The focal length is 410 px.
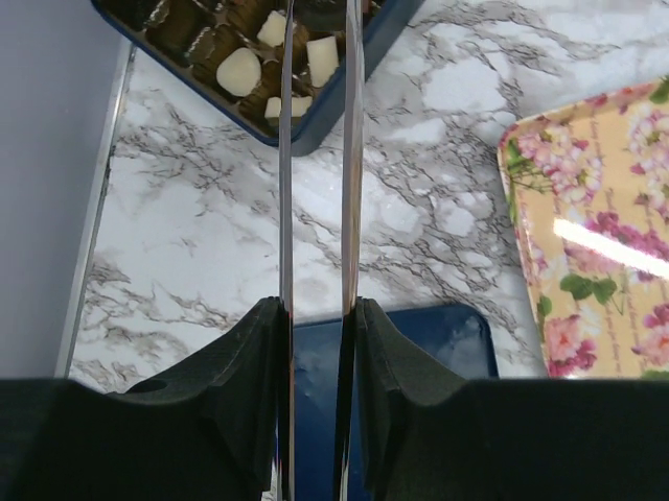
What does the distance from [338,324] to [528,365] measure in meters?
0.150

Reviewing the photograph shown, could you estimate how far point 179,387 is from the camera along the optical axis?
69mm

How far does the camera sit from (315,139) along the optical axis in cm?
29.9

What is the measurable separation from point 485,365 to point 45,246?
39.0 cm

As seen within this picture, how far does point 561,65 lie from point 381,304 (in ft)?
0.713

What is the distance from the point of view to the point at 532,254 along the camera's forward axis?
0.301m

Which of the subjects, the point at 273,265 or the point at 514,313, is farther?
the point at 273,265

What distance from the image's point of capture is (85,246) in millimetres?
373

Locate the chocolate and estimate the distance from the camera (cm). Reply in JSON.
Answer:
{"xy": [238, 71], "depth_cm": 30.0}

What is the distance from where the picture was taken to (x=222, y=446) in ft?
0.200

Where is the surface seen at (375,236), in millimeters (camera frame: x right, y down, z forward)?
(30, -15, 321)

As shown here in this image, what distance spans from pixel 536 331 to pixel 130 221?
13.61 inches

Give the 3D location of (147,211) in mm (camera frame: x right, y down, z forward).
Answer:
(-163, -38, 351)

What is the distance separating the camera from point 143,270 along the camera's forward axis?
1.172 feet

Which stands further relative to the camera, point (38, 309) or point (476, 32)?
point (38, 309)

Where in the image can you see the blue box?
[370,52]

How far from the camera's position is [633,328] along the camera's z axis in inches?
11.51

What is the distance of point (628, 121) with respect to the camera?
0.281m

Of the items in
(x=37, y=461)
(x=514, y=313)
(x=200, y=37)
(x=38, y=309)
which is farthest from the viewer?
(x=38, y=309)
